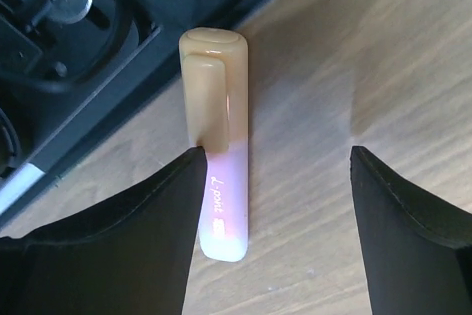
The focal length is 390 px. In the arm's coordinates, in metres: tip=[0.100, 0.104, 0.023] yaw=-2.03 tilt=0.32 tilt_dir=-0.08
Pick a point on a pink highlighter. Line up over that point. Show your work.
Pink highlighter: at (213, 53)
Going straight down, the gripper lands at: (282, 130)
Error right in the image ≈ -0.021 m
Error up in the image ≈ 0.040 m
Image right, in the arm's axes = (cos(yaw), sin(yaw)) = (cos(-2.03), sin(-2.03)) = (-0.443, -0.896)
Image up, in the arm's axes = (-sin(yaw), cos(yaw)) = (0.896, -0.443)
Move = error right × image right + error up × image up = -0.021 × (-0.443, -0.896) + 0.040 × (0.896, -0.443) = (0.045, 0.001) m
New position = tip + move = (0.100, 0.104) + (0.045, 0.001) = (0.145, 0.105) m
Length of the move = √(0.045² + 0.001²) = 0.045 m
Lined up before the move (within 0.02 m)? 0.045 ≥ 0.02, so no
